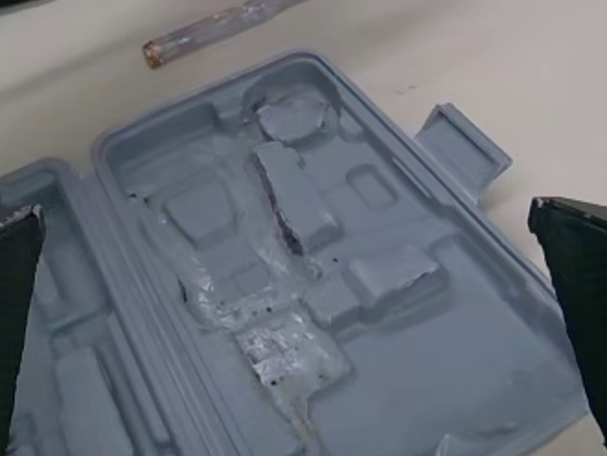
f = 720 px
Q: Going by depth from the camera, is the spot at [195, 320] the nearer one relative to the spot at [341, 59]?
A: yes
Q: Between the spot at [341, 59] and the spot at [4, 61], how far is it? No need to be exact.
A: Roughly 19 cm in a straight line.
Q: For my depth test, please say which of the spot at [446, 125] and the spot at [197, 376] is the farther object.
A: It's the spot at [446, 125].
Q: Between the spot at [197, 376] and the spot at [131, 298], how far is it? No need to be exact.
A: It comes to 4 cm.
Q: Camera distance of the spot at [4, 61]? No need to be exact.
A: The camera is 39 cm from the spot at [4, 61].
